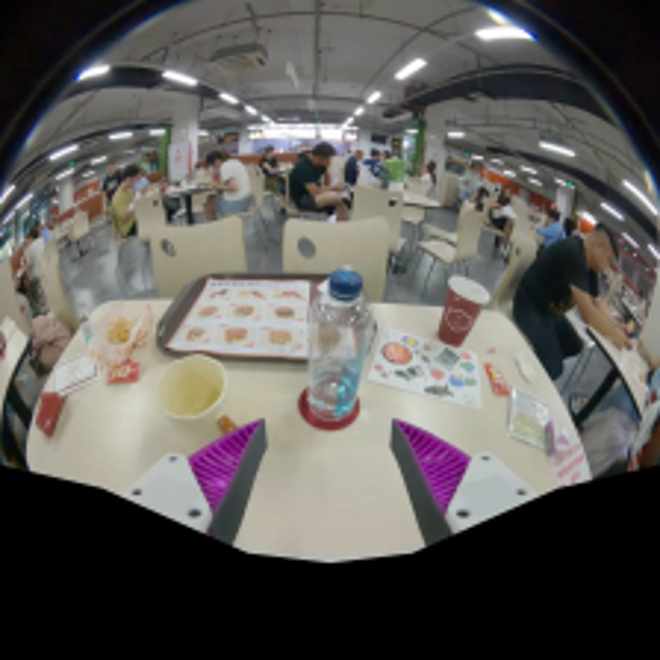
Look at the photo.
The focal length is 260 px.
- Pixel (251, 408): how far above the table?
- Approximately 0.0 inches.
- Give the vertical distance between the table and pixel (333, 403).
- Approximately 2.2 inches.
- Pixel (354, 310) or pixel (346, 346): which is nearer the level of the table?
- Pixel (346, 346).
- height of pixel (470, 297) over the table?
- Approximately 4.6 inches.
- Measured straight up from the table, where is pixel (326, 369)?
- Approximately 4.5 inches.
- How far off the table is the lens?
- Approximately 12.6 inches.
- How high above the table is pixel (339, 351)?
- Approximately 5.7 inches.
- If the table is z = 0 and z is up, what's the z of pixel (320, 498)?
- Approximately 0.0 inches.
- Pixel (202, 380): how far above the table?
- Approximately 2.8 inches.
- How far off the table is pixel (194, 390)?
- Approximately 2.2 inches.
